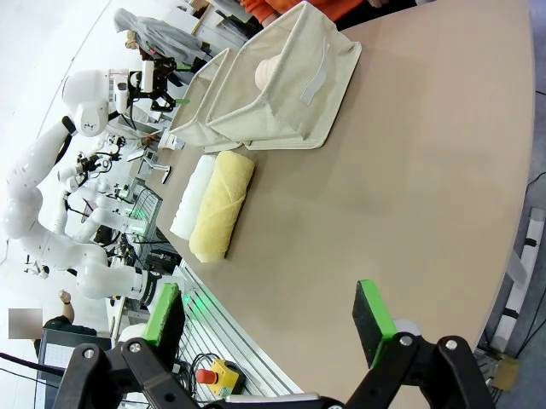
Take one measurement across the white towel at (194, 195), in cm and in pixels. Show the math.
True size ~ 20.4 cm
Edges: (178, 236), (210, 155)
Size in pixels = sqrt((210 - 178)**2 + (236 - 155)**2) = 87 px
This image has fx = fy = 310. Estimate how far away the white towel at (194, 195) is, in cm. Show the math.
Depth = focal length * true size / size in pixels = 310 * 20.4 / 87 = 72.7 cm
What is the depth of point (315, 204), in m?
0.45
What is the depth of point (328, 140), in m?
0.47
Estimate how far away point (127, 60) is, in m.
3.67
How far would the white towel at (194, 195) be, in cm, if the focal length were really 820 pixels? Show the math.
Depth = focal length * true size / size in pixels = 820 * 20.4 / 87 = 192.3 cm
